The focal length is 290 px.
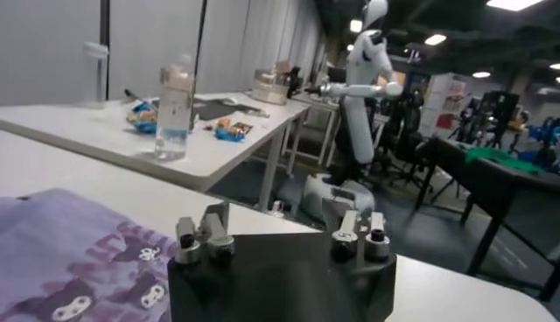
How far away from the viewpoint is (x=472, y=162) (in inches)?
80.77

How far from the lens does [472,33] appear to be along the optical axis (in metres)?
6.17

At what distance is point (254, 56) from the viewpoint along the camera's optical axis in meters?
4.54

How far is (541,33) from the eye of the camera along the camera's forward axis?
19.231ft

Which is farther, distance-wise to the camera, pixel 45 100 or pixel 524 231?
pixel 524 231

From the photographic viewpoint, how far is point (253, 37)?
4282 mm

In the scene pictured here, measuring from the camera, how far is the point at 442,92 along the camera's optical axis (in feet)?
14.66

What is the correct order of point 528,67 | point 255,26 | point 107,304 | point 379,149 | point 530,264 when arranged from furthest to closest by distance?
point 528,67 > point 255,26 > point 379,149 > point 530,264 > point 107,304

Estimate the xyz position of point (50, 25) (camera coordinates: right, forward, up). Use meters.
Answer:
(-1.222, 1.511, 0.726)

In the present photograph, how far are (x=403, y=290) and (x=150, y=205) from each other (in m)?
0.39

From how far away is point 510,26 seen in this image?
5891 millimetres

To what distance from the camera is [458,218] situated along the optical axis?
9.724ft

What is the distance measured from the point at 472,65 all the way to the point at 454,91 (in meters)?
2.69

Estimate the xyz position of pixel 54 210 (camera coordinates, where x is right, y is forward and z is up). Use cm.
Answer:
(-25.5, 32.1, -5.1)

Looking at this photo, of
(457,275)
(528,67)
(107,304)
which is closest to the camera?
(107,304)

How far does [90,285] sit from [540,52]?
27.120 feet

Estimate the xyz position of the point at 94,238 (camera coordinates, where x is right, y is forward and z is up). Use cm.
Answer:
(-20.5, 31.3, -8.1)

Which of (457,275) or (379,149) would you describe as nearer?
(457,275)

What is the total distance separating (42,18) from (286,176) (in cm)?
215.2

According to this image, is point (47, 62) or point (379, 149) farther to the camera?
point (379, 149)

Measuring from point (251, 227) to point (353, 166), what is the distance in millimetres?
1914

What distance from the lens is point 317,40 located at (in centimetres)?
682.1
